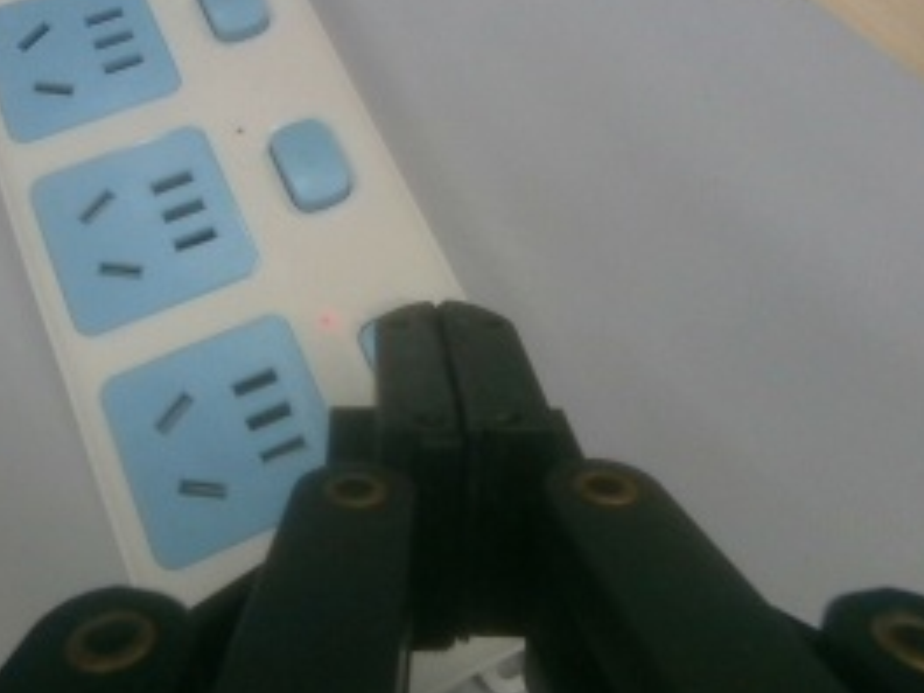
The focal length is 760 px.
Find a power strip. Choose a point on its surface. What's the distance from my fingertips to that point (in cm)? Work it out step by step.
Where the fingertips would meet: at (430, 359), depth: about 11.2 cm
Power strip: at (138, 229), depth: about 13.9 cm
Forward = object depth - fingertip depth = 13.9 - 11.2 = 2.7 cm
Right of the fingertips: about -5.1 cm
Down from the fingertips: about -2.2 cm
Total distance = sqrt(forward^2 + right^2 + down^2) = sqrt(2.7^2 + (-5.1)^2 + (-2.2)^2) = 6.2 cm
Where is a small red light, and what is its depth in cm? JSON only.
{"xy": [327, 320], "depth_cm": 13.5}
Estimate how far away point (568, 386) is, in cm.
16.4
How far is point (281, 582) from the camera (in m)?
0.06
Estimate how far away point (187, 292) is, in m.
0.14
